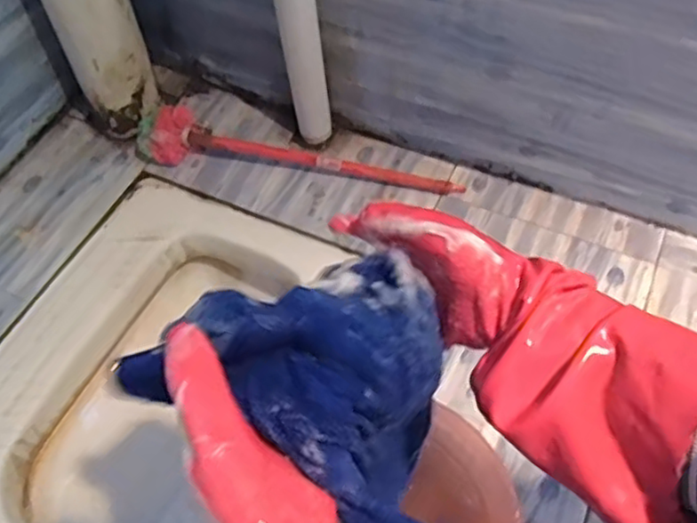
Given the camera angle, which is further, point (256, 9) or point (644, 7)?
point (256, 9)

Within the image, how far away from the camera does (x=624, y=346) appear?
0.400m

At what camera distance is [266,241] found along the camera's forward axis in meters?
0.949

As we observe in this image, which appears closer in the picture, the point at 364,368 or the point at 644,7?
the point at 364,368

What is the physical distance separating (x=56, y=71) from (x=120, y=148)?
0.158 meters

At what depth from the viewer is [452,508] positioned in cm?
71.3

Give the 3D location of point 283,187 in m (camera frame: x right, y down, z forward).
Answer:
(-0.097, -0.111, 1.007)

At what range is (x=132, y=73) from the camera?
3.227 feet

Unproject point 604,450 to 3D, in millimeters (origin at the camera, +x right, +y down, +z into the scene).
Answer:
(155, 115, 409)

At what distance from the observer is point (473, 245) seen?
0.465m

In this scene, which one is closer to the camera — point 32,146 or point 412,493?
point 412,493

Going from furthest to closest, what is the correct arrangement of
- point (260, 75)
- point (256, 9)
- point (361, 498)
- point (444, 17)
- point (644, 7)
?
point (260, 75) > point (256, 9) > point (444, 17) > point (644, 7) > point (361, 498)

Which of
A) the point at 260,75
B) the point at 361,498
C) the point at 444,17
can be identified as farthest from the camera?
the point at 260,75

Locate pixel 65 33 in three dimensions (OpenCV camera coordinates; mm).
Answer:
(-390, -314, 929)

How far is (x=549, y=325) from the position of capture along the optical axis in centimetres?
42.7

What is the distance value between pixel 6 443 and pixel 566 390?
670 mm

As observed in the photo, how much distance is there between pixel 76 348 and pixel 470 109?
0.612 metres

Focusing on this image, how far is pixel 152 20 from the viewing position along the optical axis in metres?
1.065

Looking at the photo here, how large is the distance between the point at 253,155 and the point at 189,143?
98 mm

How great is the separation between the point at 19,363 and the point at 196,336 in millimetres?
596

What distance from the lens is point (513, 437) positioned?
427 mm

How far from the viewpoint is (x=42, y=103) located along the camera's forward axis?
41.50 inches

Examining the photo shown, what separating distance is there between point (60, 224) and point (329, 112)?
0.424m
